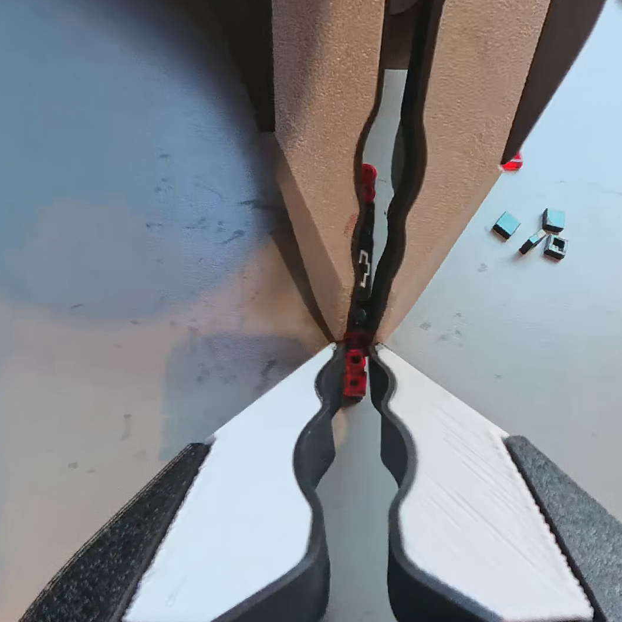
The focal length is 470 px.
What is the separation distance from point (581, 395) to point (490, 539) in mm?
121

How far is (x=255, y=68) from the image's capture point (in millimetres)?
121

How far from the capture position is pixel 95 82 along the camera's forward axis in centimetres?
19.7

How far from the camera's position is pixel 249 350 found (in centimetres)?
16.1

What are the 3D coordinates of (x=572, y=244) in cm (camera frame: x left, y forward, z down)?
(-10.6, 18.9, -2.5)

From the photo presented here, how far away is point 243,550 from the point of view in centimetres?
6.9

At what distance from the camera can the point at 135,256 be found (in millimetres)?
171

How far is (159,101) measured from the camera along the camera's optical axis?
0.644ft

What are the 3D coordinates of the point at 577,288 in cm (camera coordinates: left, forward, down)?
(-10.6, 18.1, -0.8)

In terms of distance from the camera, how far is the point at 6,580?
0.13 metres

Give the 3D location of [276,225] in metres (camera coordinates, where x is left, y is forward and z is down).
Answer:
(0.011, 0.181, -0.028)

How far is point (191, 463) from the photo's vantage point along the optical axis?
89 mm

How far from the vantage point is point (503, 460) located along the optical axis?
0.275 feet
